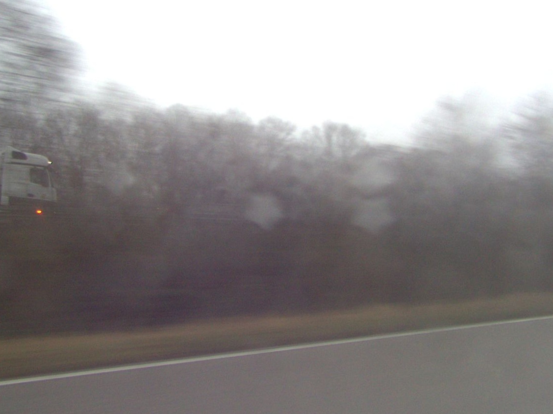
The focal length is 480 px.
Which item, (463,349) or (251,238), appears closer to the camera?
(463,349)

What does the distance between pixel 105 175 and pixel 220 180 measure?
2812mm

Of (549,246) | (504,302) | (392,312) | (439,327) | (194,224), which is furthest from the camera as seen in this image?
(549,246)

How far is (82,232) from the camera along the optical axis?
977 cm

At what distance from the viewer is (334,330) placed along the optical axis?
24.7 feet

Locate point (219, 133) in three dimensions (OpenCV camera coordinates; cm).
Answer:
(-151, -187, 1278)

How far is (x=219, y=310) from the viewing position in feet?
34.3

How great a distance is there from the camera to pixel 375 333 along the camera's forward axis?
7635 millimetres

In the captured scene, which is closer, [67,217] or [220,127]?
[67,217]

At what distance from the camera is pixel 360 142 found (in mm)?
15104

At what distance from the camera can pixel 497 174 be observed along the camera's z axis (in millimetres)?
22404

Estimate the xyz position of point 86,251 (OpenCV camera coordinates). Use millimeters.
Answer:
(-4123, 916, 10062)

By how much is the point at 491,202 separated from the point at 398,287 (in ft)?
23.4

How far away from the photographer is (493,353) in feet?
22.0

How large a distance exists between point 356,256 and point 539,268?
9230mm

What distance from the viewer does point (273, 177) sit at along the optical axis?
1276cm

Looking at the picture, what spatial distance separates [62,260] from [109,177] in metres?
2.45

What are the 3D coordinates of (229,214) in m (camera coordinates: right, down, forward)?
(-1.33, 0.20, 13.31)

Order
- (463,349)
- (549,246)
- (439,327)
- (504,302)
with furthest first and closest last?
(549,246), (504,302), (439,327), (463,349)

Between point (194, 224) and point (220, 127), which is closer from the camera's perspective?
point (194, 224)

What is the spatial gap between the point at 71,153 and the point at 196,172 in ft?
9.54

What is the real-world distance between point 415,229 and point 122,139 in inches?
367

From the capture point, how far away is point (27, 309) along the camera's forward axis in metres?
8.94
